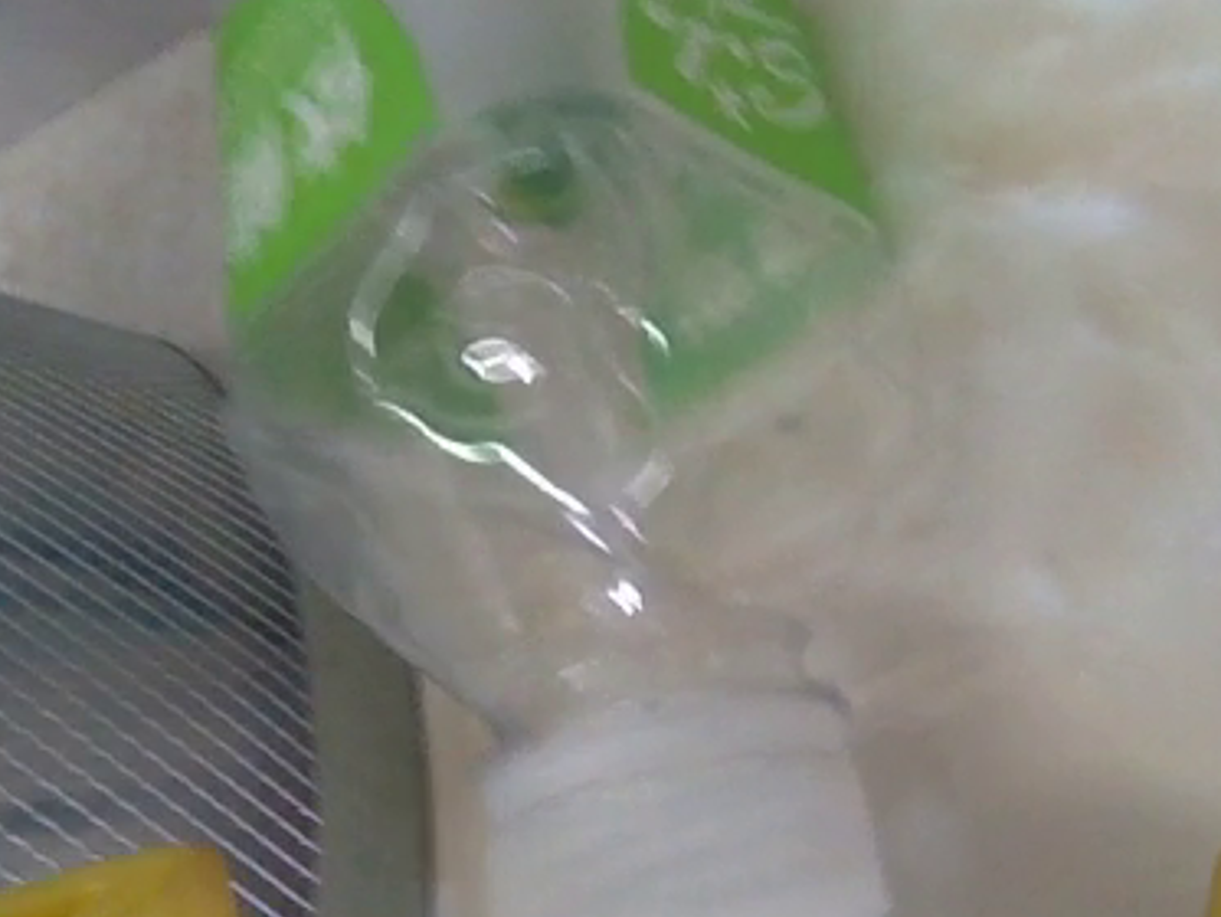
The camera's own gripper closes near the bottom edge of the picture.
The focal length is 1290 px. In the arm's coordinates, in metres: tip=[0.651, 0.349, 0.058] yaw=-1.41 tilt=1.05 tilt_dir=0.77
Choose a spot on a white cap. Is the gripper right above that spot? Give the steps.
White cap: at (675, 853)
Spot straight below the gripper: (727, 909)
Error right in the image ≈ -0.002 m
Error up in the image ≈ 0.004 m
Image right, in the arm's axes = (cos(yaw), sin(yaw)) = (cos(-1.41), sin(-1.41)) = (0.160, -0.987)
Image up, in the arm's axes = (-sin(yaw), cos(yaw)) = (0.987, 0.160)
Move = error right × image right + error up × image up = -0.002 × (0.160, -0.987) + 0.004 × (0.987, 0.160) = (0.004, 0.003) m
Target = tip + move = (0.651, 0.349) + (0.004, 0.003) = (0.655, 0.352) m
Length of the move = √(0.004² + 0.003²) = 0.005 m
Lined up (within 0.02 m)? 0.005 < 0.02, so yes
